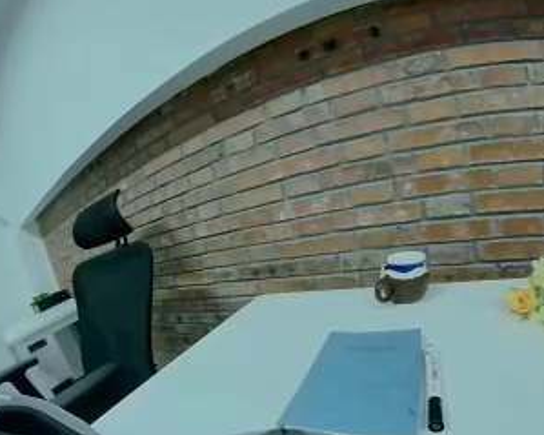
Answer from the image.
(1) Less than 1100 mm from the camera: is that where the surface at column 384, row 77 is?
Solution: Yep
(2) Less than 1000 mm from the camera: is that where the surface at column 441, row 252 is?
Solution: Yep
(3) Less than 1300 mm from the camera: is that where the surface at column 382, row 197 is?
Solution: Yep
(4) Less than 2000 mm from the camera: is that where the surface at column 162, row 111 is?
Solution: Yep
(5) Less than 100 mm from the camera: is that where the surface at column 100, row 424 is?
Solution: Nope
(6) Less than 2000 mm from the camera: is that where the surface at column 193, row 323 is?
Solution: Yep
